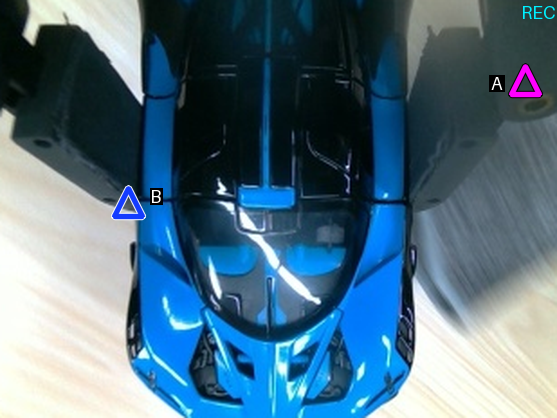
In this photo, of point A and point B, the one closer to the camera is point A.
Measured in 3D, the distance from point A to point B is 3 inches.
